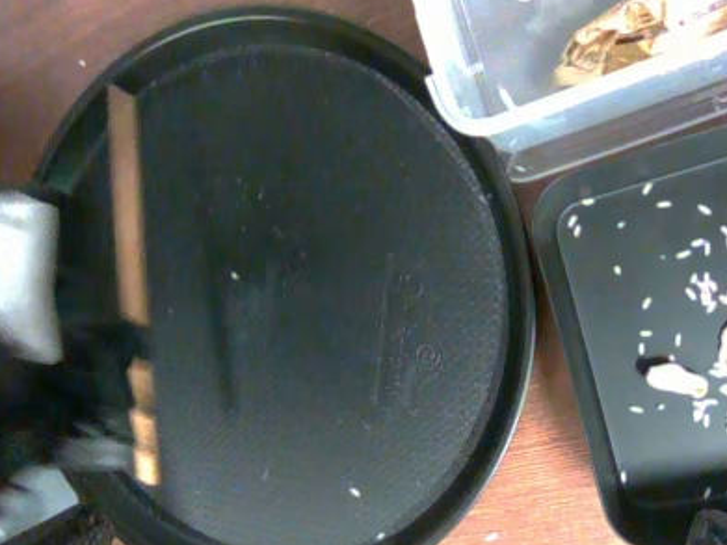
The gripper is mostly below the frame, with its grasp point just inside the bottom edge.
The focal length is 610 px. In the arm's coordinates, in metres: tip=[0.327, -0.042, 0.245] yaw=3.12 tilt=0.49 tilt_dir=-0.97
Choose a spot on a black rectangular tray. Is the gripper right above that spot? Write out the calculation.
Black rectangular tray: pixel (670, 469)
Spot straight below the gripper: (529, 369)
Error right in the picture ~ 0.073 m
Error up in the picture ~ -0.052 m
Picture right, in the arm's axes = (cos(yaw), sin(yaw)) = (cos(3.12), sin(3.12)) = (-1.000, 0.022)
Picture up, in the arm's axes = (-sin(yaw), cos(yaw)) = (-0.022, -1.000)
Move = error right * picture right + error up * picture up = 0.073 * (-1.000, 0.022) + (-0.052) * (-0.022, -1.000) = (-0.072, 0.054) m
Target = tip + move = (0.327, -0.042) + (-0.072, 0.054) = (0.255, 0.012) m
Length of the move = sqrt((-0.072)**2 + 0.054**2) = 0.090 m
Lined up (within 0.02 m)? 0.090 >= 0.02, so no
